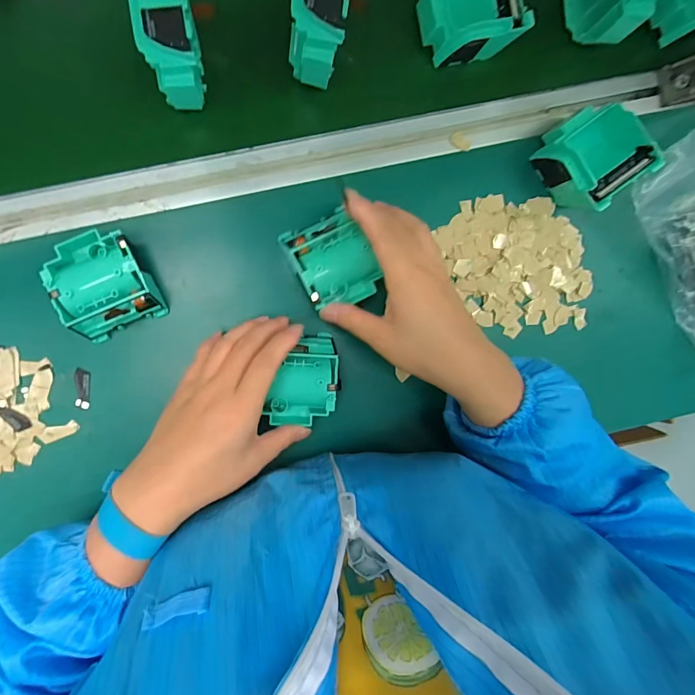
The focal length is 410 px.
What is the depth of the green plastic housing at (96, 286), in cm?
34.6
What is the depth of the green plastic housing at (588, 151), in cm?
36.2
